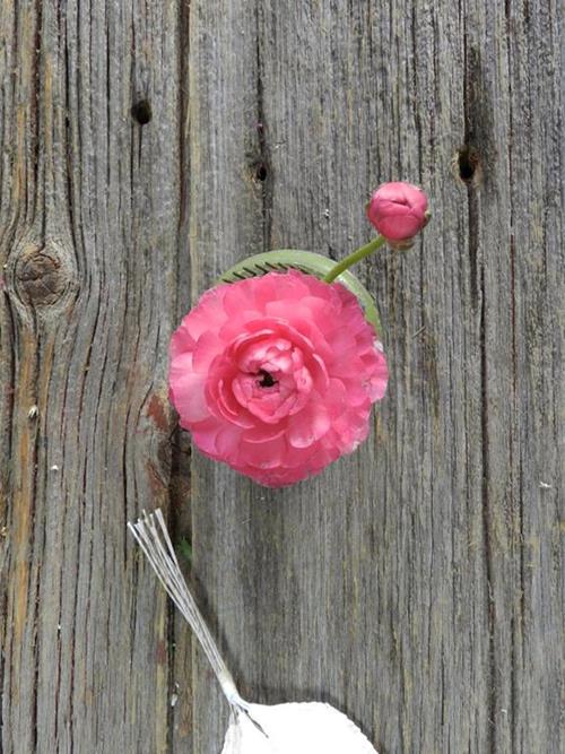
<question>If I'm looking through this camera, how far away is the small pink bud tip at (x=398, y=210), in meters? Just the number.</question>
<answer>0.375</answer>
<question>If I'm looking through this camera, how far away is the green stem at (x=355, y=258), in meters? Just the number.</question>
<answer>0.392</answer>
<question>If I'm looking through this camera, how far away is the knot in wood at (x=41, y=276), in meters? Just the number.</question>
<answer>0.475</answer>
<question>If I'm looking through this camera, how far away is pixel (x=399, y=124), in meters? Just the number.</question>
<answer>0.471</answer>
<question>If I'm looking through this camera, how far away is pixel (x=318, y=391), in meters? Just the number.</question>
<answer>0.378</answer>
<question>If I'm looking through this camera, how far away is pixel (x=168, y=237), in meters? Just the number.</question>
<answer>0.475</answer>
